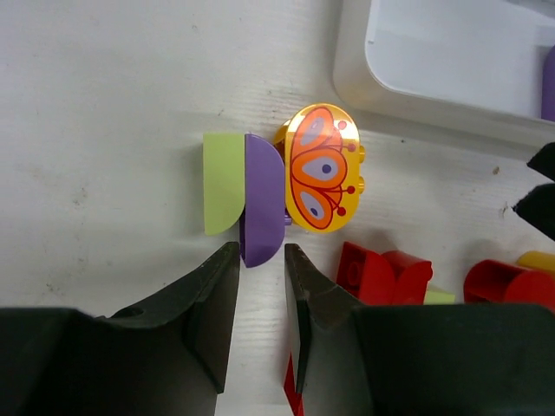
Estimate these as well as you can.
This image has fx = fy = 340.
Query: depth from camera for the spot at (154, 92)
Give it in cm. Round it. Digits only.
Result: 18
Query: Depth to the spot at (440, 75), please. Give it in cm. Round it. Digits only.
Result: 21
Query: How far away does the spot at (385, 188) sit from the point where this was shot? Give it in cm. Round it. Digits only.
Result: 21
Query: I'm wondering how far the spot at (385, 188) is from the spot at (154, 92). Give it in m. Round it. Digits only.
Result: 0.14
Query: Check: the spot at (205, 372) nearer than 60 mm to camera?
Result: no
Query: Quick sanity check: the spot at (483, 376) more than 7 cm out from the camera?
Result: no
